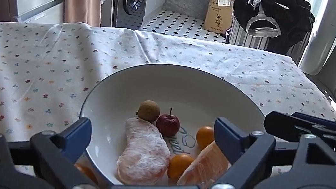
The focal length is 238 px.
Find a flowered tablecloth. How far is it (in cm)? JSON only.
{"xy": [7, 75], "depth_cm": 30.1}
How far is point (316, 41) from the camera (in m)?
1.065
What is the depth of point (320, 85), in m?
1.009
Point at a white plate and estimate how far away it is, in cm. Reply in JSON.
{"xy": [124, 88], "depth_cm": 28.4}
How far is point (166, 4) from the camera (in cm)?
279.4
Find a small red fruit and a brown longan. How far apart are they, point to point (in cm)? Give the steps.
Small red fruit: pixel (168, 124), depth ~ 24.9 cm
Brown longan: pixel (148, 111), depth ~ 26.0 cm
Gap across the image ~ 2.5 cm
Depth gap = 26.0 - 24.9 = 1.1 cm
Distance = sqrt(gap across the image**2 + depth gap**2) = sqrt(2.5**2 + 1.1**2) = 2.7 cm
